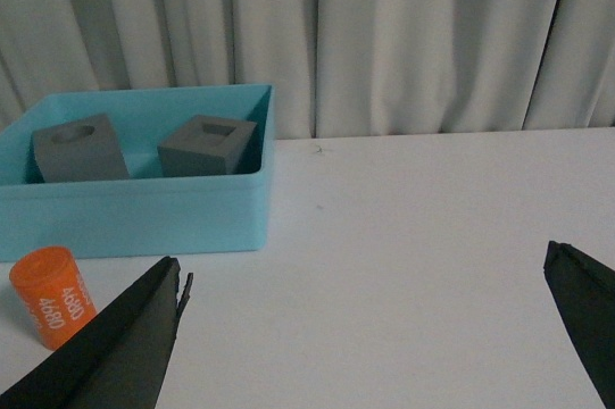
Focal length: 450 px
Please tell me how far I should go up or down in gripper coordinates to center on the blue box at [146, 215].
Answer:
Down: 0.208 metres
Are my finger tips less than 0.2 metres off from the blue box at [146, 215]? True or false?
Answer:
False
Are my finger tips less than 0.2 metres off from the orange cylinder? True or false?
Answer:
False
